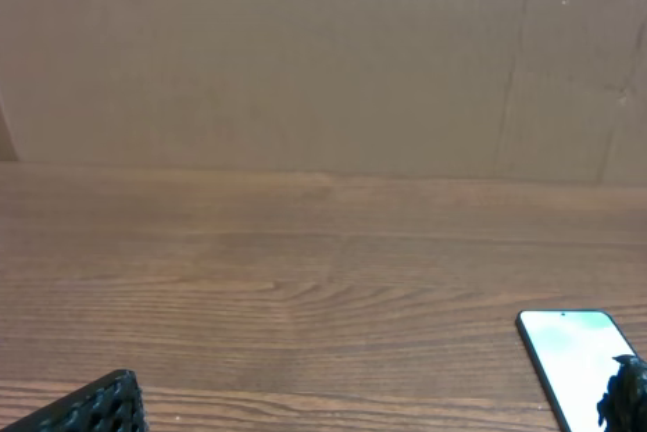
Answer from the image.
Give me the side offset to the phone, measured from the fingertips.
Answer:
About 16.2 cm right.
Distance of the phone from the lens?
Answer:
The depth is 34.0 cm.
